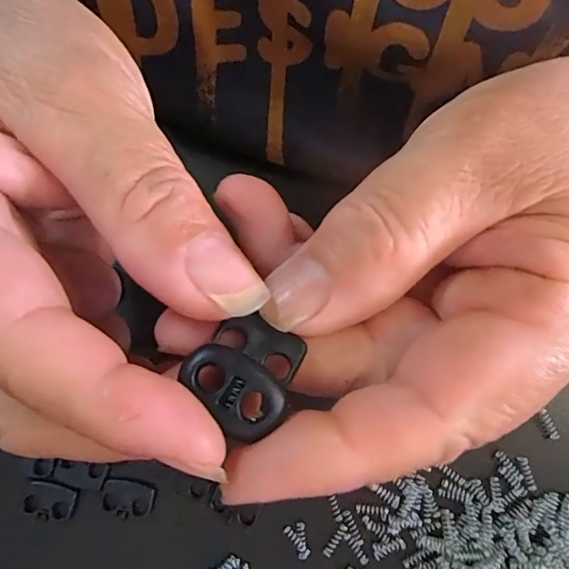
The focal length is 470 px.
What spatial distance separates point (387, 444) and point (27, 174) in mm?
85

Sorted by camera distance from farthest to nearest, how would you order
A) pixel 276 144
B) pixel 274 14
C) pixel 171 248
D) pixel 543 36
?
1. pixel 276 144
2. pixel 274 14
3. pixel 543 36
4. pixel 171 248

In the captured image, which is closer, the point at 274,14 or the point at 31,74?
the point at 31,74

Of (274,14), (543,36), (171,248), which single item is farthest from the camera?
(274,14)

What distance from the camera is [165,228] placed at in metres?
0.090

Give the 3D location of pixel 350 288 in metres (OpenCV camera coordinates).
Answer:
(0.013, 0.001, 0.092)

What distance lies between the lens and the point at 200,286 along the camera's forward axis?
8.8 centimetres

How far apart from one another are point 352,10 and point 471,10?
0.034 m

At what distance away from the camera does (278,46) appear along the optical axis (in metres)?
0.166

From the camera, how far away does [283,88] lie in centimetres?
17.4

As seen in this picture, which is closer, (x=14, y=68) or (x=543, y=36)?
(x=14, y=68)

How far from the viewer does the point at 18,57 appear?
93mm

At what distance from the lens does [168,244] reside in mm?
90

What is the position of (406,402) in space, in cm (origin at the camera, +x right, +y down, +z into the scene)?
(2.2, 2.1, 8.4)

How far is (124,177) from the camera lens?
90 millimetres

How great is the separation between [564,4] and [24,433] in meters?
0.166

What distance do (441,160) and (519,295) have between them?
0.105 ft

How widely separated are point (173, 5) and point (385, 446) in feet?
0.482

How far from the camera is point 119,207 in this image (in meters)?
0.089

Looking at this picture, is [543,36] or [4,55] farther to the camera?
[543,36]

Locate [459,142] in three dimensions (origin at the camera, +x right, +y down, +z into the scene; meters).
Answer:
(0.037, -0.030, 0.098)

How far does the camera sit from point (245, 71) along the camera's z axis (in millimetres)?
170

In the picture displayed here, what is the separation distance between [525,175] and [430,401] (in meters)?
0.049
